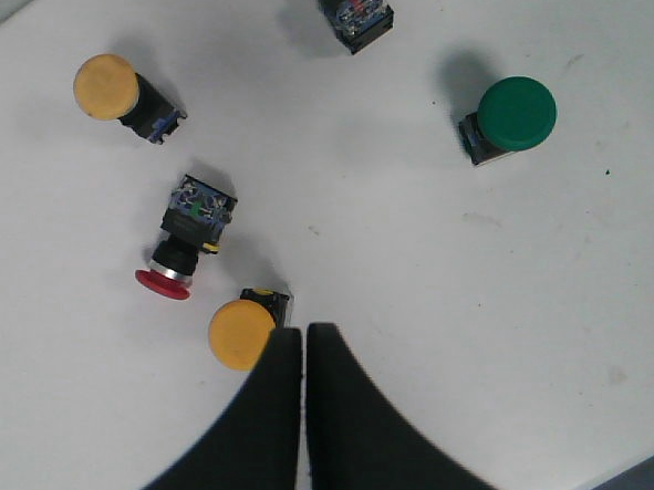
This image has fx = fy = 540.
[request] Find a yellow button. Give the pixel, then the depth in millimetres.
[reply] (240, 334), 305mm
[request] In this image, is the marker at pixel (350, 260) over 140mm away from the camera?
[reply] not in the image
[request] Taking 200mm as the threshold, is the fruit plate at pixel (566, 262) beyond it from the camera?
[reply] not in the image
[request] What's the depth of pixel (611, 458) in this frame (millimetres)? Just the number.
[reply] 358
[request] Locate a red button with one point.
[reply] (172, 266)
